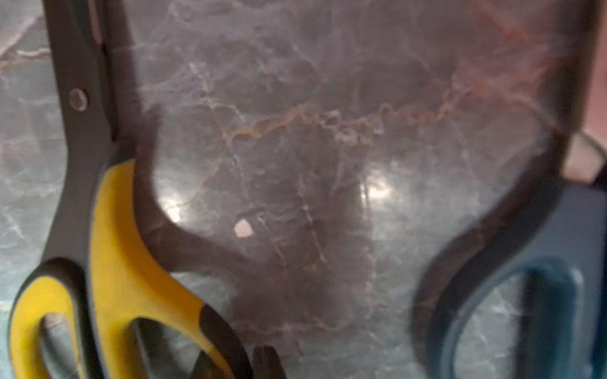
[request] From the point at [167, 118], how far is the point at [316, 8] (millimetres)? Just the number.
[reply] 42
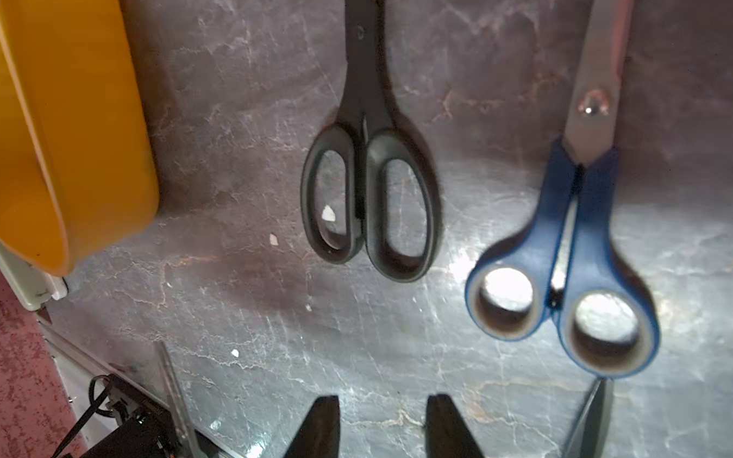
[request] From the point at [649, 127], how far is the point at [117, 340] (millimetres)? Just the number.
[reply] 496
